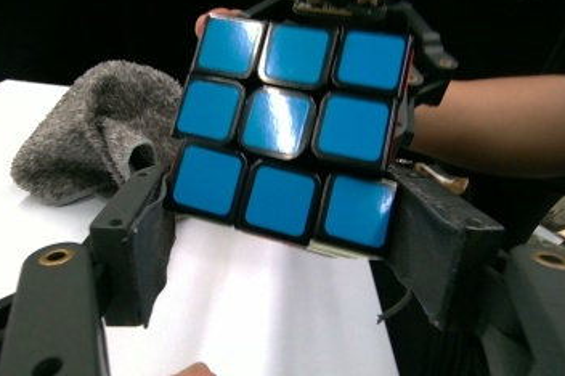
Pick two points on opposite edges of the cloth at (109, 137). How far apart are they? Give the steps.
Actual size ≈ 14.3 cm
Opposite edges: (54, 205), (162, 73)
Apparent size = √((162 − 54)² + (205 − 73)²) = 171 px
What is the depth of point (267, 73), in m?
0.107
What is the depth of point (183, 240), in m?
0.273
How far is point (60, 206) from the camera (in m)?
0.296
